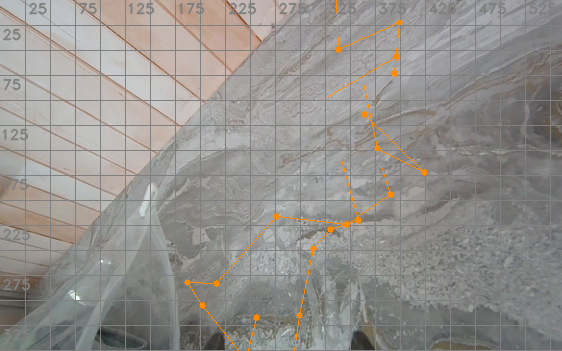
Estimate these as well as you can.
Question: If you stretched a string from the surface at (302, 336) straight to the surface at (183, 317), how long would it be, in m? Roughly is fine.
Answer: 0.15

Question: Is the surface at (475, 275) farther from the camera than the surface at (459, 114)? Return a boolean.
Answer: false

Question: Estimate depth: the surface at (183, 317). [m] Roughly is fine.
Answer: 0.29

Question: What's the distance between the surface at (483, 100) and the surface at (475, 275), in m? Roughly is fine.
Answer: 0.10

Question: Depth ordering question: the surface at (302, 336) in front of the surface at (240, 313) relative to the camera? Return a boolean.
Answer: true

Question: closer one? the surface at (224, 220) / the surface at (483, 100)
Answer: surface at (483, 100)

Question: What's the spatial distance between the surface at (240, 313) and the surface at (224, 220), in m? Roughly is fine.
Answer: 0.10

